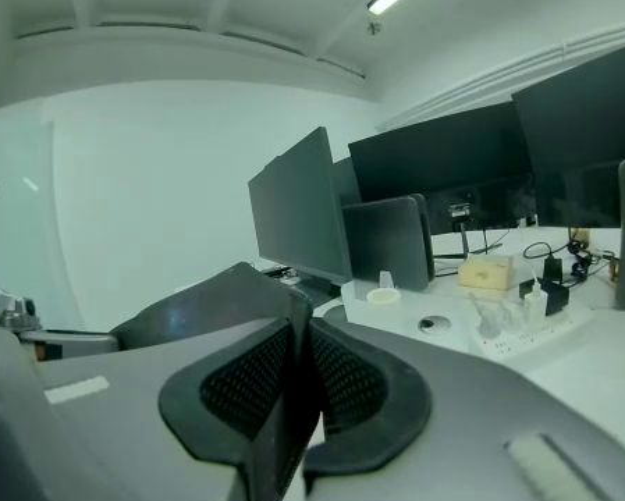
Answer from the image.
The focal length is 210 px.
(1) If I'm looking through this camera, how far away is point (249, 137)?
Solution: 1.87 meters.
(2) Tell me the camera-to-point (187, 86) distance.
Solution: 1.48 meters.
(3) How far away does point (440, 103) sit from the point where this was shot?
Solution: 2.28 meters.
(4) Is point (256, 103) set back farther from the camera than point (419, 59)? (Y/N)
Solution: N.
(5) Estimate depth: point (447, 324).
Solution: 0.38 meters.
